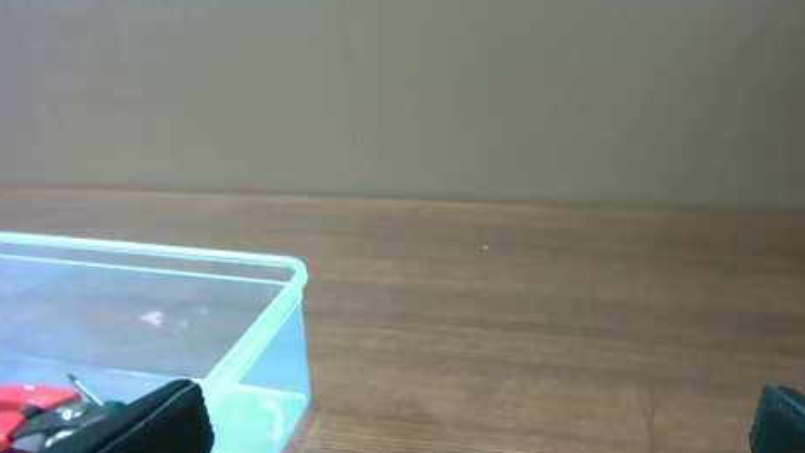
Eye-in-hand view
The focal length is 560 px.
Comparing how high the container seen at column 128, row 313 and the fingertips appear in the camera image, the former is higher.
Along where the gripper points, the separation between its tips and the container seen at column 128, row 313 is 23.1 cm.
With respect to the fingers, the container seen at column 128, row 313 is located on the left.
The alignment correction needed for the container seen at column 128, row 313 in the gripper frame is 23.5 cm left and 14.6 cm down.
